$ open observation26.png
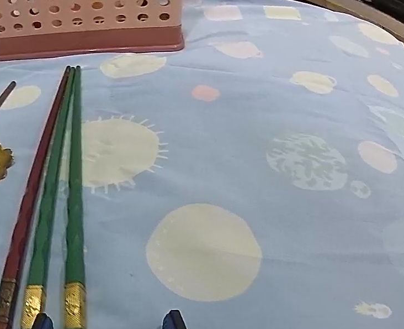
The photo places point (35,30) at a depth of 27.2 centimetres.
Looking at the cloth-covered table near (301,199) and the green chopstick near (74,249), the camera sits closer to the green chopstick.
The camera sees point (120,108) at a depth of 22.4 centimetres.
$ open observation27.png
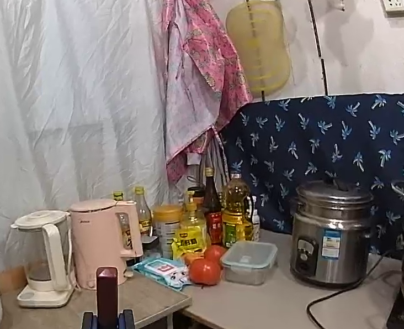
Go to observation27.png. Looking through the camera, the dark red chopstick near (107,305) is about 10.0 centimetres away.
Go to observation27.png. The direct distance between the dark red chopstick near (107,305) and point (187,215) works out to 100.1 centimetres.
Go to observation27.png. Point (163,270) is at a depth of 95.0 centimetres.
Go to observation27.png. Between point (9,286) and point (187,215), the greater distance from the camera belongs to point (187,215).
